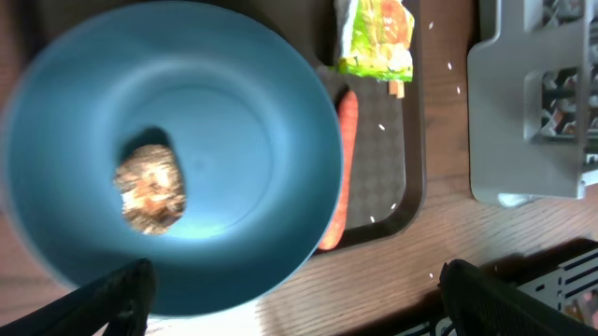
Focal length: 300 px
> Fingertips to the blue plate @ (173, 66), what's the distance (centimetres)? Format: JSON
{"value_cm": 18.5}
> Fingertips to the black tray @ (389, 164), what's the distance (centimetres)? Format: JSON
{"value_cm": 22.2}
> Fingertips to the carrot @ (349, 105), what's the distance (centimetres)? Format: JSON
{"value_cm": 19.0}
